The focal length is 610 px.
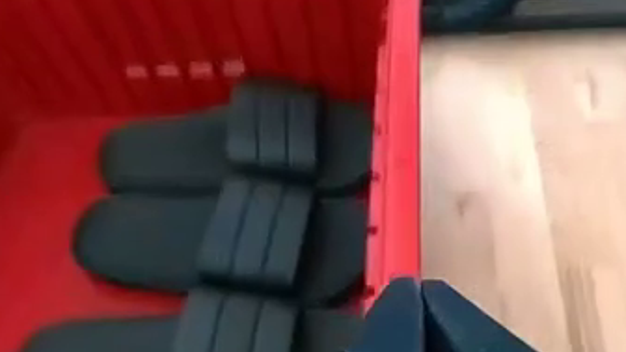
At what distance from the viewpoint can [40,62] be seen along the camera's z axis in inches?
22.58

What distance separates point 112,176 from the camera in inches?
21.26

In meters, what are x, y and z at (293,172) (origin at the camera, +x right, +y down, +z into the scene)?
(-0.015, -0.003, 0.488)

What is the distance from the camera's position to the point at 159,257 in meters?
0.478

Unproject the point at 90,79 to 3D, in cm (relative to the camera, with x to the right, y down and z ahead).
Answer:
(-20.6, -9.0, 58.4)

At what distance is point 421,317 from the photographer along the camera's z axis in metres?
0.086

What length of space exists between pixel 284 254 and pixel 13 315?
0.734 ft

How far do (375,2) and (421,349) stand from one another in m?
0.443

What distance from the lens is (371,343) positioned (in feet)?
0.253

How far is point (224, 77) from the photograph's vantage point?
0.566m

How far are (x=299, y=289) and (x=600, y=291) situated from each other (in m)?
0.225

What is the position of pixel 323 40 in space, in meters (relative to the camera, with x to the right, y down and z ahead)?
(0.010, -0.116, 0.523)

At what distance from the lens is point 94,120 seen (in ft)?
2.033

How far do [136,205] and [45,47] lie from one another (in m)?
0.173

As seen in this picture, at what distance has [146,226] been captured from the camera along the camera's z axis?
1.643 ft

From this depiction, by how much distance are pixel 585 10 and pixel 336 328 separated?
425 mm

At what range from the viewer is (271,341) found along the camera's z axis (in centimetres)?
40.2

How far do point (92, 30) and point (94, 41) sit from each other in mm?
12
